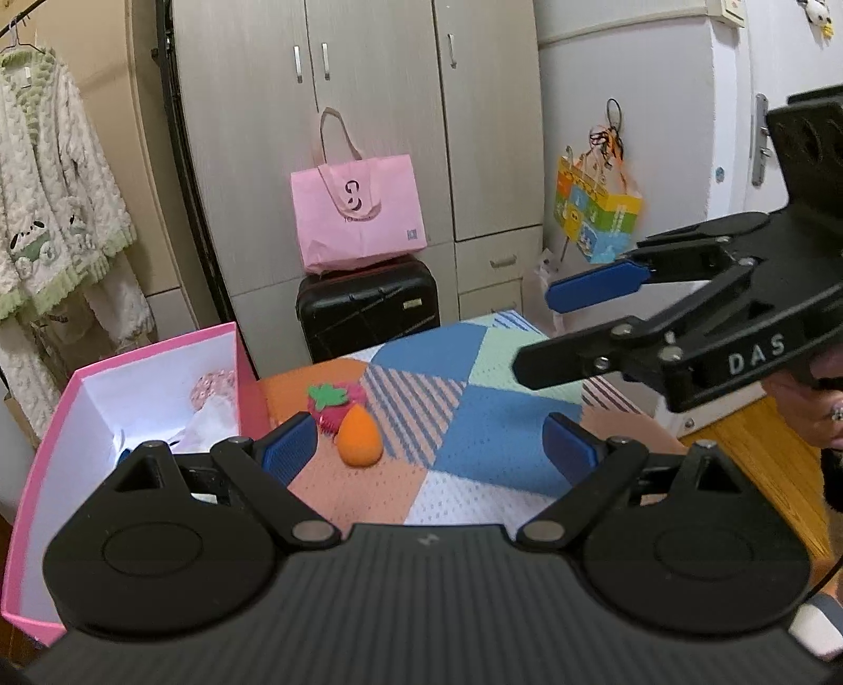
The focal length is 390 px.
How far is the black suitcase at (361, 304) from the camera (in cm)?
97.5
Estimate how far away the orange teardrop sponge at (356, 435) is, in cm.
34.2
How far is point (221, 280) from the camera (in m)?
1.040
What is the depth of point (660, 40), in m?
0.582
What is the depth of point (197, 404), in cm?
32.7
